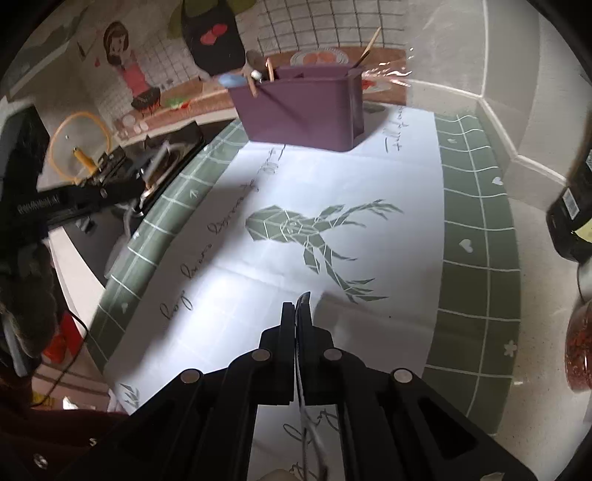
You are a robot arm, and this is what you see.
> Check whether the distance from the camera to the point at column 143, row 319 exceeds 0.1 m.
Yep
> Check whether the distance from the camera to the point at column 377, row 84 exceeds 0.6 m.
Nope
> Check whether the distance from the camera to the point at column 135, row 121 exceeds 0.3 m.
Yep
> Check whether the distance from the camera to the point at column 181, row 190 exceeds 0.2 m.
Yep
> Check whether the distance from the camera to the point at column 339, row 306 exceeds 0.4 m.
Nope
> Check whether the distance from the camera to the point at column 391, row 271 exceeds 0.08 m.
Yep
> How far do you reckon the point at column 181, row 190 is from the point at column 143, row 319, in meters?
0.194 m
